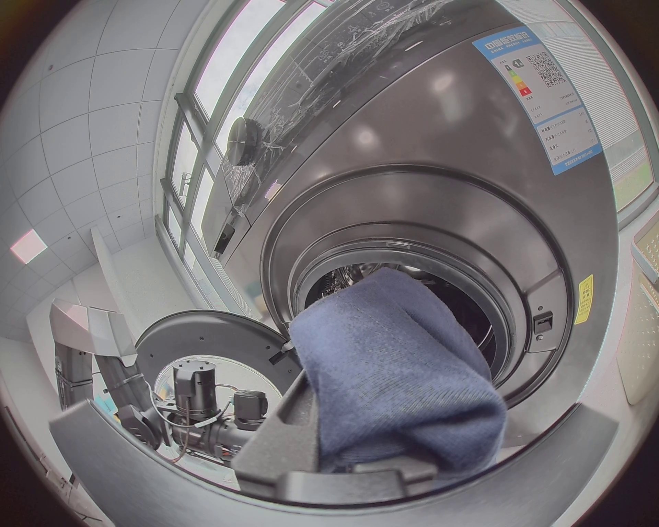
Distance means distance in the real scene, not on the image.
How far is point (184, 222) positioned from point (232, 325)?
2.985m

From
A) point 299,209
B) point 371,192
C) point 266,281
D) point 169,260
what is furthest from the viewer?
point 169,260

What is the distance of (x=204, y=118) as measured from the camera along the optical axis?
120.7 cm

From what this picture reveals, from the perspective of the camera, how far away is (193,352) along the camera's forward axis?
10.33 inches

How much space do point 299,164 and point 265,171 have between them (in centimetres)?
4.8

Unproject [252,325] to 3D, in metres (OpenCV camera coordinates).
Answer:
(-0.148, 0.121, 0.314)

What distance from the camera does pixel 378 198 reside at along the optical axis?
14.7 centimetres

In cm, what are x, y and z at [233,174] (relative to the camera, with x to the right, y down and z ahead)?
(-13.4, -12.2, 21.3)

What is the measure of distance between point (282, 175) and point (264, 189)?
3.6 centimetres

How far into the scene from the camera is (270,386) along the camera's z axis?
29.9cm

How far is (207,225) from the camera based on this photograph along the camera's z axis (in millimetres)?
322

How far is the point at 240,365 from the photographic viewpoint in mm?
289

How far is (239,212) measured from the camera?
0.236m

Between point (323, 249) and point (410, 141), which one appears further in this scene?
point (323, 249)

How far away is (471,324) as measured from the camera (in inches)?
10.88

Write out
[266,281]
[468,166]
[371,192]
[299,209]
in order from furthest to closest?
[266,281] > [299,209] > [371,192] > [468,166]

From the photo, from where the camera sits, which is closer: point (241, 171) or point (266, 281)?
point (241, 171)

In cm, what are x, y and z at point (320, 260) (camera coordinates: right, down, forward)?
(-1.2, -0.3, 21.2)

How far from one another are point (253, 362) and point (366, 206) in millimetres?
332

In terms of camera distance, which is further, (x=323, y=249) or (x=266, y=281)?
(x=266, y=281)

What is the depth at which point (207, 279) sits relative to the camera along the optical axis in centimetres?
244.3

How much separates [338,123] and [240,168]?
14.4 cm

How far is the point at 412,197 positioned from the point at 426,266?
0.202 feet
